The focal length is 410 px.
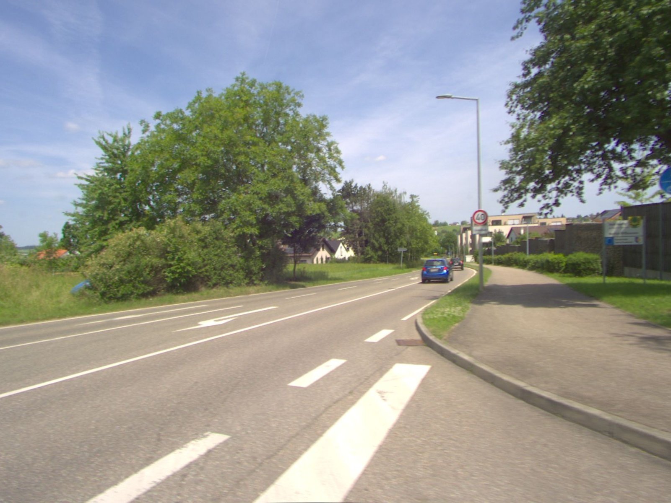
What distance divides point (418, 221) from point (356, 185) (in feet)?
45.5

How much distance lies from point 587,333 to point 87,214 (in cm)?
2772

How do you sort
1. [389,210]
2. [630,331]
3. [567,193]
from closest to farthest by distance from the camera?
[630,331]
[567,193]
[389,210]

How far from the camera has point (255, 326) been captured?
9439 millimetres

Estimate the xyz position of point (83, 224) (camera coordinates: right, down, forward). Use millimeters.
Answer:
(-14299, -1501, 22720)

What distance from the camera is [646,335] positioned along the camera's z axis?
22.0ft

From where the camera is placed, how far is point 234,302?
50.7 feet

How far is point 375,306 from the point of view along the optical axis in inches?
542

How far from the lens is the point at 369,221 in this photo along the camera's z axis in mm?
75543

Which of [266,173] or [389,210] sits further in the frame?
[389,210]

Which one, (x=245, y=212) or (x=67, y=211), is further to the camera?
(x=67, y=211)

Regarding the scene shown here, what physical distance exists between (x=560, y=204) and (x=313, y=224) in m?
16.1

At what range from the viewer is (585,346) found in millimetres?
6178

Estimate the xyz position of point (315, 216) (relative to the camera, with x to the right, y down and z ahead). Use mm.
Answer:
(-1322, -2159, 26518)

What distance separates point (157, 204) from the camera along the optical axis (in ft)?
70.9

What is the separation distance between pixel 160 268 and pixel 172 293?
1.13 metres

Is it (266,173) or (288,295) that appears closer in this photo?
(288,295)

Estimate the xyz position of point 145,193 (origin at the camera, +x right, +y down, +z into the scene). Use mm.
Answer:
(-10084, -2974, 21376)

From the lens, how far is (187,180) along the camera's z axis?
68.0 ft

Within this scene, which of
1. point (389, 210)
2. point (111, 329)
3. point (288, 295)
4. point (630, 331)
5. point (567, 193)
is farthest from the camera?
point (389, 210)

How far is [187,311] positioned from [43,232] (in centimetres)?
2293

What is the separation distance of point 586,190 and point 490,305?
4.19 m

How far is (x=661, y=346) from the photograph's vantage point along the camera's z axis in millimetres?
5904
